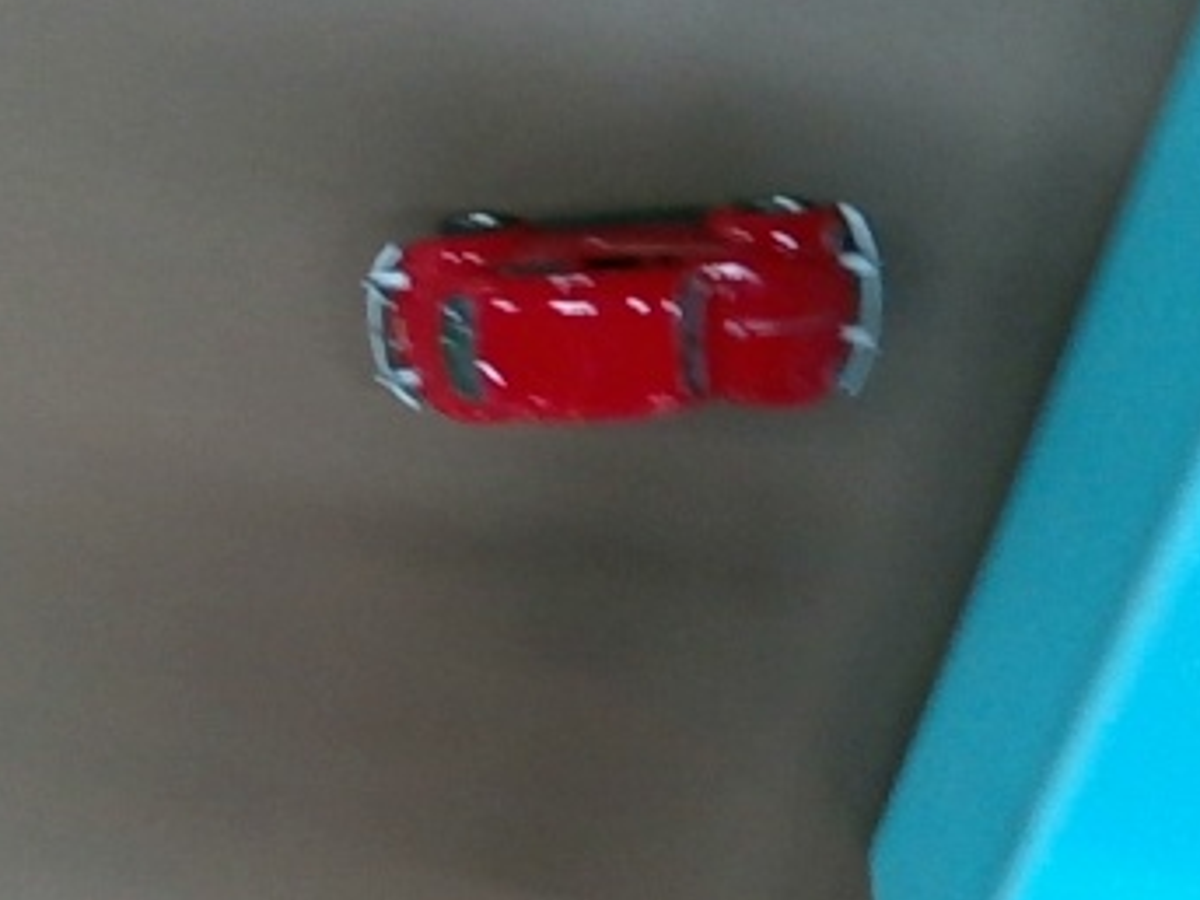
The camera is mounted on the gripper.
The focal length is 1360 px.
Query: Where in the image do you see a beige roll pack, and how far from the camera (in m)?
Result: No beige roll pack in this image
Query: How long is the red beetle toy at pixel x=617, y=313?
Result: About 0.119 meters
